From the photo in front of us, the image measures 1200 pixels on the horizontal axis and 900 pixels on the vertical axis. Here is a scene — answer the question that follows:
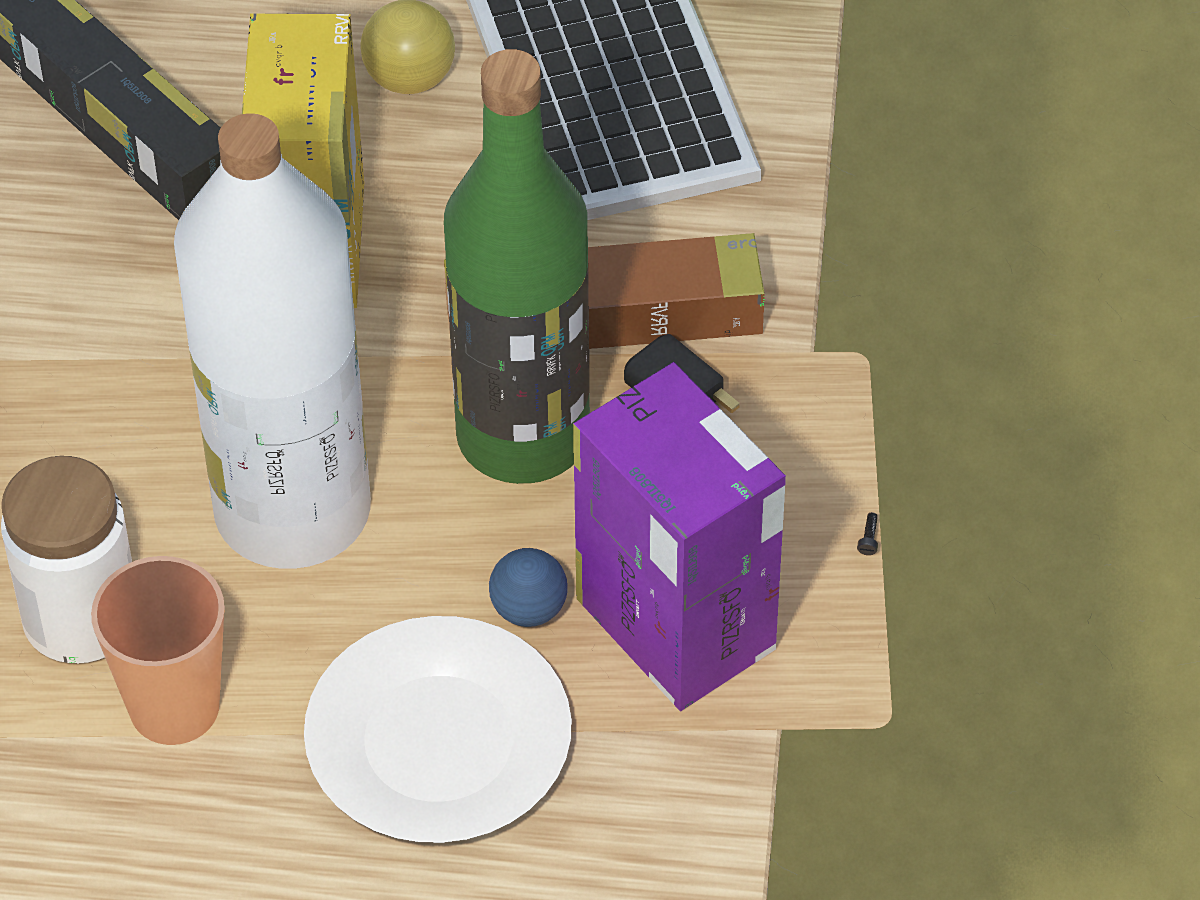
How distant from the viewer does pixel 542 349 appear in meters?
2.065

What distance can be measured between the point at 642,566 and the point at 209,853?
0.272 metres

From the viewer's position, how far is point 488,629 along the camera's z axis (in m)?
2.083

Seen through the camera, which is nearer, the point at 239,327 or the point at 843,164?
the point at 239,327

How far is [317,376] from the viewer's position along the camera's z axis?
2.000m

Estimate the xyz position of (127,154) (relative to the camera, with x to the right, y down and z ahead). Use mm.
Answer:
(-279, -174, 2277)

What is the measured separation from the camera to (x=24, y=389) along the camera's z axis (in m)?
2.201

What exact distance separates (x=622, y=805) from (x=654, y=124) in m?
0.462

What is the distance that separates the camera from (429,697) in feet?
6.793

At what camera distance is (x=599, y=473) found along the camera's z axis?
1.989 meters

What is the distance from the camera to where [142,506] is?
2151 millimetres

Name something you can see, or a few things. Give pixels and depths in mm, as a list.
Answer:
- ball (407,46): 2289 mm

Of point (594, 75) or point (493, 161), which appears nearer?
point (493, 161)

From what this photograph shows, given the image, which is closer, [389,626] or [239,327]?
[239,327]

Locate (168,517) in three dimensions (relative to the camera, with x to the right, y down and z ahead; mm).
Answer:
(-240, 38, 2147)

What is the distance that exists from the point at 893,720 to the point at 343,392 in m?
1.086

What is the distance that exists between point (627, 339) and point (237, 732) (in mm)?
335

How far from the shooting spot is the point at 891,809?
2977 mm
